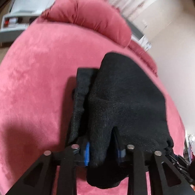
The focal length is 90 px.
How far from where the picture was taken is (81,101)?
0.147 meters

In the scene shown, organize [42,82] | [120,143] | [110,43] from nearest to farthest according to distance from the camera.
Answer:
1. [120,143]
2. [42,82]
3. [110,43]

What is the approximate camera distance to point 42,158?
5.2 centimetres

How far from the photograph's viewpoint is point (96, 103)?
124 mm

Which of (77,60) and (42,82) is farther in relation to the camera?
(77,60)

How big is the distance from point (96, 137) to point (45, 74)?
0.202 meters

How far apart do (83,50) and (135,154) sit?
408 mm

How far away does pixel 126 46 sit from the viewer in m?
0.863

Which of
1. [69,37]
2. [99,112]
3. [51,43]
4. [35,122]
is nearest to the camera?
[99,112]

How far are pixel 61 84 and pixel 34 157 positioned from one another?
0.176m

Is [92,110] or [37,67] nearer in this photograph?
[92,110]

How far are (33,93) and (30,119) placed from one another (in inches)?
2.34

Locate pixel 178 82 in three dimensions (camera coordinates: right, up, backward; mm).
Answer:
(1750, 373, -1405)

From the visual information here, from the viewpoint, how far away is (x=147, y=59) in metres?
1.093

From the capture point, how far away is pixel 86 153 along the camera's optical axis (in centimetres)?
6.9

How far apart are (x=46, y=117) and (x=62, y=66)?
0.158 metres

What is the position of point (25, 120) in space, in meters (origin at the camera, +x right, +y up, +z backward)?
(-0.136, -0.041, -0.128)

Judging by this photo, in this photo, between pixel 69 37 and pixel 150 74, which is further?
pixel 150 74

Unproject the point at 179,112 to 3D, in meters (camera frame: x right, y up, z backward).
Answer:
(1.791, -0.292, -1.390)

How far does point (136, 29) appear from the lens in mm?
1376

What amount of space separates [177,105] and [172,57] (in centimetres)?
111.4

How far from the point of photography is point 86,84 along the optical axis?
0.553ft

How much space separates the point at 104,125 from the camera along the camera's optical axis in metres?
0.106
